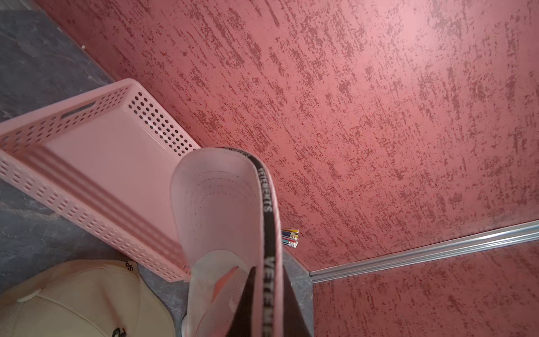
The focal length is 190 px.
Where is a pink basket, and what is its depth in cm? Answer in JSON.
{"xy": [90, 153], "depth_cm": 35.9}
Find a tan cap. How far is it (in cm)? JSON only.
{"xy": [88, 297], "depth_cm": 22.6}
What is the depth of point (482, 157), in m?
0.451
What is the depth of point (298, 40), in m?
0.374
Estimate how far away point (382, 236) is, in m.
0.670
